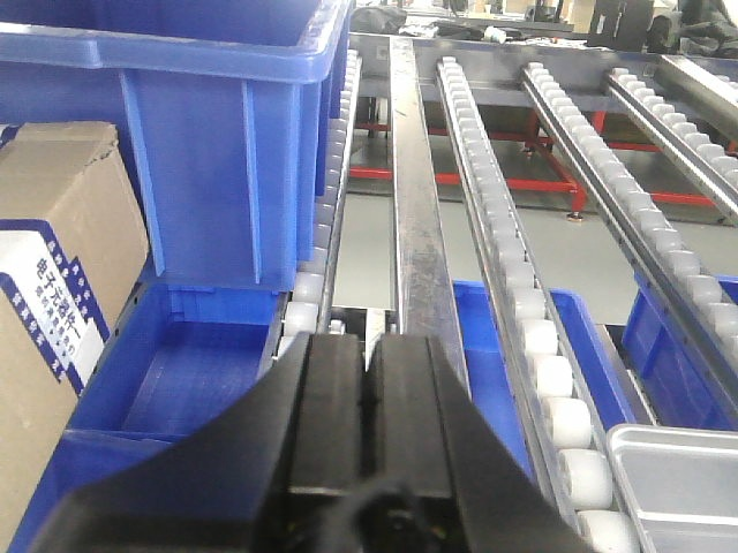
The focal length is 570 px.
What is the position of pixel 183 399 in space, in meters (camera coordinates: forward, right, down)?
(0.958, -0.289, 0.249)

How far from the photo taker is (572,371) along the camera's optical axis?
1.205ft

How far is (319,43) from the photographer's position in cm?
31.9

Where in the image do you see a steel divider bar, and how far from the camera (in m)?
(415, 230), 0.452 m

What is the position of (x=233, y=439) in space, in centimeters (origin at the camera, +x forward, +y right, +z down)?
(7.7, -1.7, 2.5)

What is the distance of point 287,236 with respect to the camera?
37.5cm

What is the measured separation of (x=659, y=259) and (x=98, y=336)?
0.444 metres

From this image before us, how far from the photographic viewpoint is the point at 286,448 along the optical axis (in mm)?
77

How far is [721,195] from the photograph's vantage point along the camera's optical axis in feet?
2.084

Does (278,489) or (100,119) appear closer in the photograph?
(278,489)

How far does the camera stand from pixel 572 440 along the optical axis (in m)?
0.325

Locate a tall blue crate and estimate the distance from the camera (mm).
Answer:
(220, 151), 328 mm

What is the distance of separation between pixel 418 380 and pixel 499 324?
344 millimetres

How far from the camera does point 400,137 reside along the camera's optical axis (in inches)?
25.08

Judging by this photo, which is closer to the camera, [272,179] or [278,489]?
[278,489]

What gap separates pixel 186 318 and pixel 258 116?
811 millimetres

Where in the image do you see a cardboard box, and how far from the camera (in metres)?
[58,300], 0.265 metres

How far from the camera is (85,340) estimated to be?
0.976 ft

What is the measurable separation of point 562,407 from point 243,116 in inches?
9.86

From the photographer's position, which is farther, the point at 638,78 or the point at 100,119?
the point at 638,78
